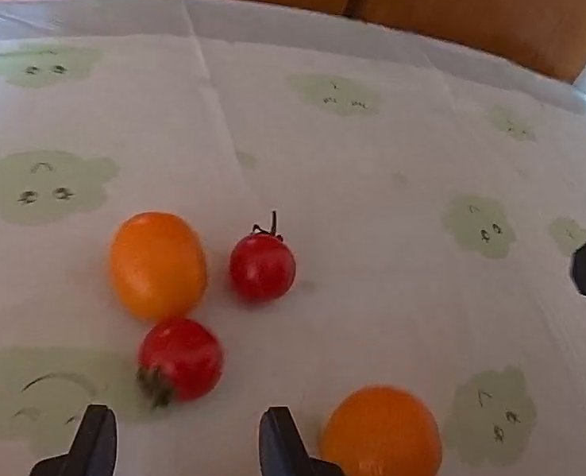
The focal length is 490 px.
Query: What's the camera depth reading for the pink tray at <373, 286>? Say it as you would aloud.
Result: Can't see any pink tray.
Query: depth from camera for the spot at <116, 98>
Say it as you would aloud.
Result: Twenty-four centimetres.
Query: Where in the image can you see the tablecloth?
Result: <349, 180>
Query: So how far is the orange at <383, 453> from the spot at <198, 348>? Say it as you would aloud.
Result: Seven centimetres.
Query: The spot at <56, 423> and the spot at <437, 358>: which is further from the camera?
Result: The spot at <437, 358>.
